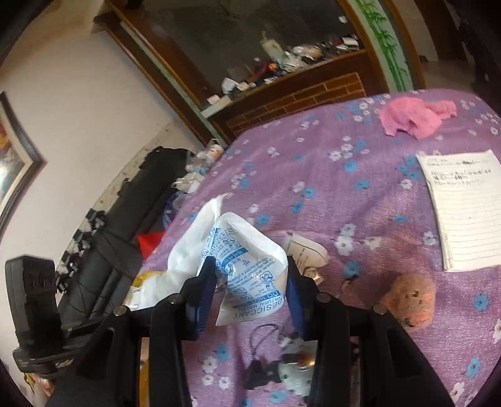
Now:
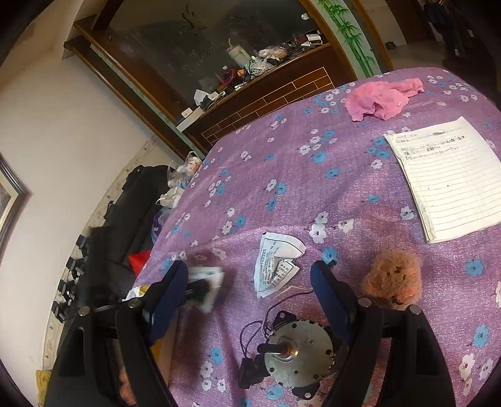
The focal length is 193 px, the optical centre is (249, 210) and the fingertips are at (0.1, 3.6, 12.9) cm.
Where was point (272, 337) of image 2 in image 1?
[290, 345]
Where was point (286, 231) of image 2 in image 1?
[312, 238]
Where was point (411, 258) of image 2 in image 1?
[428, 284]
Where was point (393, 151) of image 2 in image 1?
[423, 173]
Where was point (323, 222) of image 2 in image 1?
[350, 234]
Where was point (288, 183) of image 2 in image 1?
[316, 188]
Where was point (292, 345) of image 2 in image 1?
[310, 355]
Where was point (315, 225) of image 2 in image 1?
[342, 236]
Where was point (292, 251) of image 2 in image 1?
[319, 261]
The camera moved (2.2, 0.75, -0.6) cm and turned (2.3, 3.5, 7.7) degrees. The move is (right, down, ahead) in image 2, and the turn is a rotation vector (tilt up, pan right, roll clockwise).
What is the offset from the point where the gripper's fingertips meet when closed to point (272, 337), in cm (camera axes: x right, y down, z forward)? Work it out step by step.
Same point in image 1: (290, 345)
Lens distortion: too large to triangulate
Depth ≈ 13.0 cm
Right of the camera ≈ 1.9 cm
Down from the camera ≈ 10.2 cm
Offset = (right, down, depth) − fingertips = (1.9, 10.2, 13.0) − (0.1, 3.6, 12.9) = (1.8, 6.6, 0.1) cm
Between the fingers? no
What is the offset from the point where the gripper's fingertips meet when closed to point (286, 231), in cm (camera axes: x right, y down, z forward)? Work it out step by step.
Same point in image 1: (312, 238)
Lens distortion: too large to triangulate
Depth ≈ 23.6 cm
Right of the camera = (x − centre x) × depth ÷ focal length = (286 − 249) × 23.6 ÷ 193 = 4.5 cm
Down from the camera = (y − centre y) × depth ÷ focal length = (231 − 210) × 23.6 ÷ 193 = 2.6 cm
Offset = (right, down, depth) − fingertips = (4.5, 2.6, 23.6) − (0.1, 3.6, 12.9) = (4.4, -1.0, 10.7) cm
Between the fingers? no
